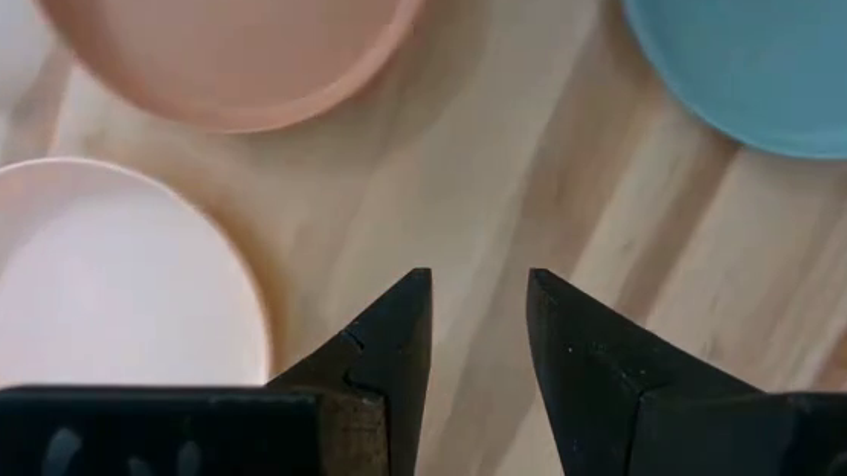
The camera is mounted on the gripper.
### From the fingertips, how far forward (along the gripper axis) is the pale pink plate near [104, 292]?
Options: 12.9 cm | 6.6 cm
12.9 cm

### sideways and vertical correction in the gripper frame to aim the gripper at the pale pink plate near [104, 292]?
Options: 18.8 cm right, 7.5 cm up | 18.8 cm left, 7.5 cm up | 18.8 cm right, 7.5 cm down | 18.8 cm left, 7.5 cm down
18.8 cm left, 7.5 cm down

